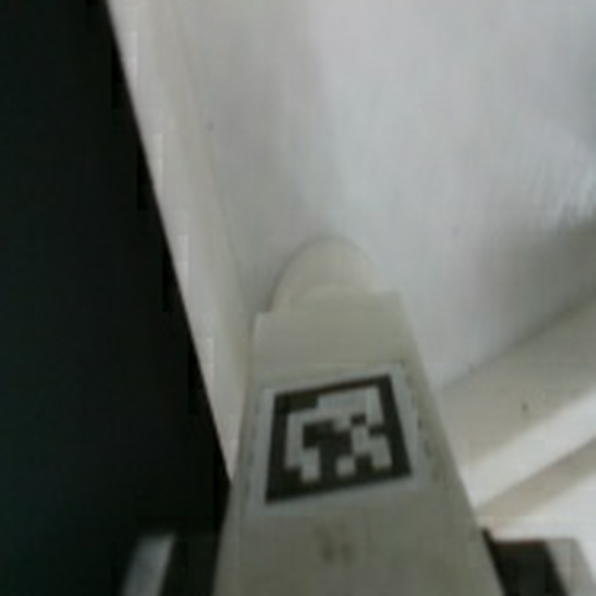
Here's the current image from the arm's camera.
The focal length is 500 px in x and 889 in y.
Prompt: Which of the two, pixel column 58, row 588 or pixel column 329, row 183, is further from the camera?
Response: pixel column 58, row 588

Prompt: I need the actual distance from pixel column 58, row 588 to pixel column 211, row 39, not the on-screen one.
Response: 10.2cm

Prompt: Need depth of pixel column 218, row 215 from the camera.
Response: 13.1cm

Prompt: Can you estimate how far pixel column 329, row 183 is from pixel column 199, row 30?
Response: 3.9cm

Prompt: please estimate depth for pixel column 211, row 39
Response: 12.6cm

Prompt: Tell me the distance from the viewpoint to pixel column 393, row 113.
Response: 12.9cm

